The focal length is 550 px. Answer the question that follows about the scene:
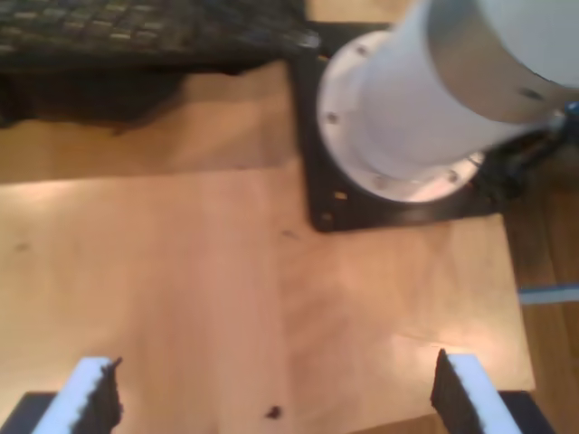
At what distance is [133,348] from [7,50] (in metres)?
0.166

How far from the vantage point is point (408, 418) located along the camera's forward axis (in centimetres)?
34.5

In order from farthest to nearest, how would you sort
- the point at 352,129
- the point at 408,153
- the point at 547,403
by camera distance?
the point at 547,403, the point at 352,129, the point at 408,153

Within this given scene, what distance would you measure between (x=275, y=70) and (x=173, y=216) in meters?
0.120

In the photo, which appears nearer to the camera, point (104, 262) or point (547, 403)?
point (104, 262)

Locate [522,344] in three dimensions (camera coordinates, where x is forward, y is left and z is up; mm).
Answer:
(376, -157, -83)

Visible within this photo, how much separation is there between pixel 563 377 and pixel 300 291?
1270 millimetres

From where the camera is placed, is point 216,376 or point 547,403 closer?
point 216,376

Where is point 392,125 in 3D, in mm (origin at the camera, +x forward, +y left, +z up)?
(291, -53, 50)

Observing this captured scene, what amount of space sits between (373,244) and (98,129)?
0.607 ft

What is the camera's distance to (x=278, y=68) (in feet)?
1.206

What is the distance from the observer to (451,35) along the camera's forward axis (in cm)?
22.6

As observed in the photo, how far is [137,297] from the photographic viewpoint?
317 millimetres

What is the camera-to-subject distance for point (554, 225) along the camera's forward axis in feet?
4.773

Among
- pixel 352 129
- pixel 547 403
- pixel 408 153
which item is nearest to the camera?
pixel 408 153

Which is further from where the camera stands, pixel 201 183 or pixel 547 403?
pixel 547 403

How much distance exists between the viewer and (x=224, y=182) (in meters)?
0.343

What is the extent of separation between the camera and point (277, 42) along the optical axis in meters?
0.266

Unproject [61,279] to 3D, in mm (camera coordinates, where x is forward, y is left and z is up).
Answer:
(308, 127, -33)

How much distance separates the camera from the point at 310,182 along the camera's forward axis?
0.352 meters

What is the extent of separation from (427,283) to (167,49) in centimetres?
22.2

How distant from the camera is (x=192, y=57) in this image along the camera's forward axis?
0.256 m

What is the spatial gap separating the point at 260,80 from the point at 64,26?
0.488 ft
